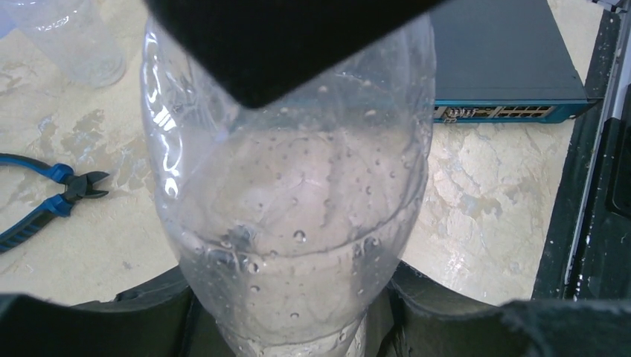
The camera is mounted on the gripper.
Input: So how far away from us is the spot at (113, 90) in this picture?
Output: Measured from the camera, the spot at (113, 90) is 39.2 centimeters away.
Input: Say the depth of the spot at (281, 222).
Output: Relative to the camera, the spot at (281, 222) sits at a depth of 6.5 centimeters.
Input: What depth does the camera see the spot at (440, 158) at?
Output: The spot at (440, 158) has a depth from the camera of 37.3 centimeters.
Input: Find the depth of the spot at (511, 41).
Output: The spot at (511, 41) appears at a camera distance of 38.9 centimeters.
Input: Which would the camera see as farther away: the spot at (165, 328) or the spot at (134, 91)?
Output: Between the spot at (165, 328) and the spot at (134, 91), the one lying at greater depth is the spot at (134, 91).
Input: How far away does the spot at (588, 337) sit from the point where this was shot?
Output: The distance from the camera to the spot at (588, 337) is 3.1 centimeters.
